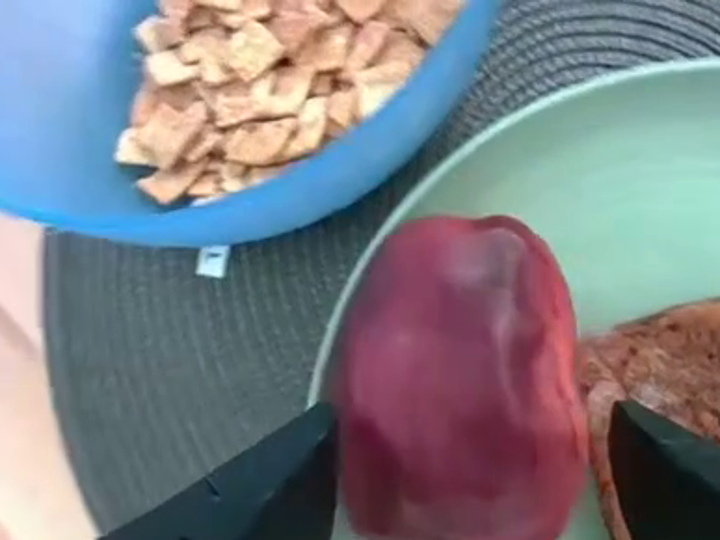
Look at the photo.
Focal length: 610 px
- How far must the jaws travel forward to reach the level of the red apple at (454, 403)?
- 1.1 cm.
